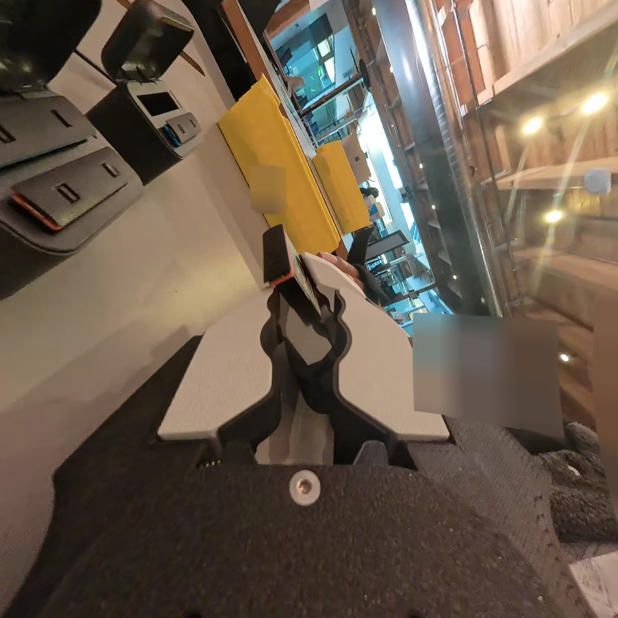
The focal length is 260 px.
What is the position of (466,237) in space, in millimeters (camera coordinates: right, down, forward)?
(2848, -1297, 4697)

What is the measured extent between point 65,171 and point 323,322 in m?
0.153

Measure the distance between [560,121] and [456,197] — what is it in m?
1.615

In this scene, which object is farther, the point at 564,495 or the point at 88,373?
the point at 564,495

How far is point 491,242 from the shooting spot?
14.347 feet

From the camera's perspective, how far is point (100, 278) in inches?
5.85

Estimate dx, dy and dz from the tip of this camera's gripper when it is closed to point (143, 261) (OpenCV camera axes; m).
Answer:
(-0.115, -0.024, 0.038)

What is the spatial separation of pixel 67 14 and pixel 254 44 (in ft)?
2.210

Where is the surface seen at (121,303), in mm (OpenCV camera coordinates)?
(-112, -4, 155)

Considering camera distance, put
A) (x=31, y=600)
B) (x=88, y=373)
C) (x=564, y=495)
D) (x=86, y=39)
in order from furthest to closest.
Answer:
(x=564, y=495) → (x=86, y=39) → (x=88, y=373) → (x=31, y=600)

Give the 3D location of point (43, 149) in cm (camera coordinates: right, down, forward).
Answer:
(-9.0, -5.4, 8.8)

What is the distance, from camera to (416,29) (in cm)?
357.3

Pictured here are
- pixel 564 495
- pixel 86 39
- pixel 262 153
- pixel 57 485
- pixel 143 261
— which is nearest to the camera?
pixel 57 485

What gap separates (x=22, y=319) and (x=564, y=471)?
452 mm

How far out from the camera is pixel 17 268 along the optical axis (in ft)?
0.286

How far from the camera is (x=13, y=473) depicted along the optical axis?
9.2cm

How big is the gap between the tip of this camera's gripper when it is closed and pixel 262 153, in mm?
386

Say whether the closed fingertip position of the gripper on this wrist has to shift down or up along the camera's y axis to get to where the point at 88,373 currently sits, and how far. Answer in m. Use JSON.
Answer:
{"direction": "down", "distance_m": 0.040}

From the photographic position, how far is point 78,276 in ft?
0.451

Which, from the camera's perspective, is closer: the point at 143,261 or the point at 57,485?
the point at 57,485

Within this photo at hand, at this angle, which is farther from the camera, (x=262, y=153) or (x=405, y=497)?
(x=262, y=153)

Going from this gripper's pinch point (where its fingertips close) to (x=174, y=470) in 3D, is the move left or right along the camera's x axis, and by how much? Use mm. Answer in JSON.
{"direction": "left", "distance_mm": 27}

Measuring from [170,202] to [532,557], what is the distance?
0.943ft

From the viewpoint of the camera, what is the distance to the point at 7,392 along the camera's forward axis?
0.098m

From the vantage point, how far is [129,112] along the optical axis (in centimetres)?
16.1

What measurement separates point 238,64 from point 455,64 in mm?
4539

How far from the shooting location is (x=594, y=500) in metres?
0.242
